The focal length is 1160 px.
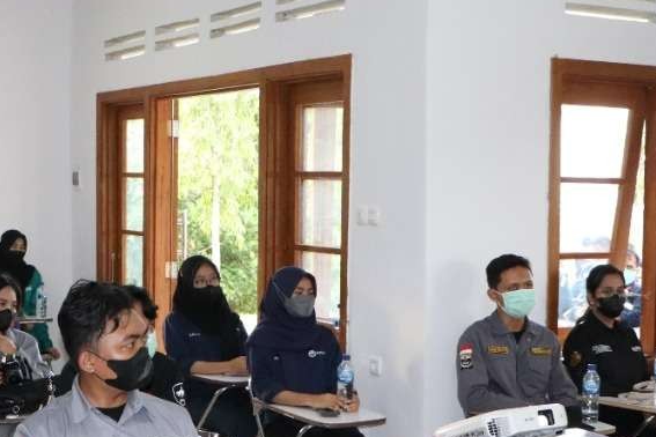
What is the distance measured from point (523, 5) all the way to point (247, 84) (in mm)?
1812

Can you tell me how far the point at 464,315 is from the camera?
577cm

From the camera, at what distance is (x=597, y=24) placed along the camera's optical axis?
6.23 m

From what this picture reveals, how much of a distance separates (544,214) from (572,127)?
66cm

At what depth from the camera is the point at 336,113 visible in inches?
255

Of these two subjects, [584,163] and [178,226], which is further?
[178,226]

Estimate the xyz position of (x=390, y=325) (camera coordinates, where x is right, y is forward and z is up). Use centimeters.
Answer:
(31, 586, -53)

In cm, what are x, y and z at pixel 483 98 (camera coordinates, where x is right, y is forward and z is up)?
(75, 578, 59)

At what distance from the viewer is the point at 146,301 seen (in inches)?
201

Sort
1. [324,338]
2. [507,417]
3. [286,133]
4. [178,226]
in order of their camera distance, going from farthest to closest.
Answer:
[178,226] → [286,133] → [324,338] → [507,417]

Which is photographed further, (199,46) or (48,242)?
(48,242)

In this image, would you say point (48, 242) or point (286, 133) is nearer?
point (286, 133)

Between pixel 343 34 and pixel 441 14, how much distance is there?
71 centimetres

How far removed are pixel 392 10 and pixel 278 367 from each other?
6.02 ft

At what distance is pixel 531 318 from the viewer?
5.92 meters

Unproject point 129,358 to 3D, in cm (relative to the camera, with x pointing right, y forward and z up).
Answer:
(-54, 311, -38)

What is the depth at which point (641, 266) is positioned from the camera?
6.77 metres

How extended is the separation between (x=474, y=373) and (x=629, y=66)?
208 cm

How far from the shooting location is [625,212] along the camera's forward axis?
674 centimetres

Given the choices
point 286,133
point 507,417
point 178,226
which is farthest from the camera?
point 178,226

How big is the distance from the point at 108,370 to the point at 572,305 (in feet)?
13.0

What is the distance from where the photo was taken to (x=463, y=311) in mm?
5763

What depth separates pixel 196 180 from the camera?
7.85 metres
